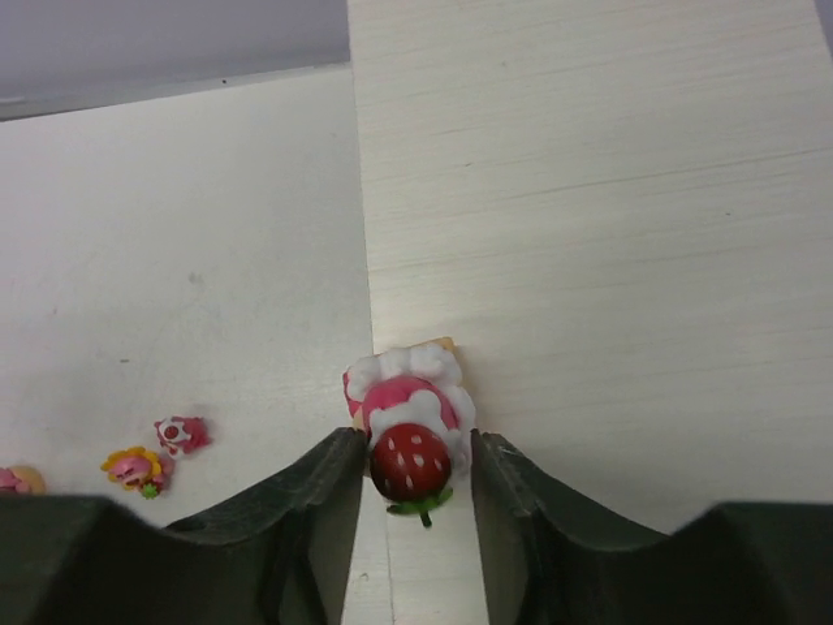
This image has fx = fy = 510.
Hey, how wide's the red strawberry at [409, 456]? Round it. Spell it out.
two centimetres
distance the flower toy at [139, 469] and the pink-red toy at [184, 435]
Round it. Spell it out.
six centimetres
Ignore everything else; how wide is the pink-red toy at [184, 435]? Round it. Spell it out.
five centimetres
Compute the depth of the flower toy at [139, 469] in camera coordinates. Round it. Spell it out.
fifty-six centimetres
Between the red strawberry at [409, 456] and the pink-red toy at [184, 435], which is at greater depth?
the pink-red toy
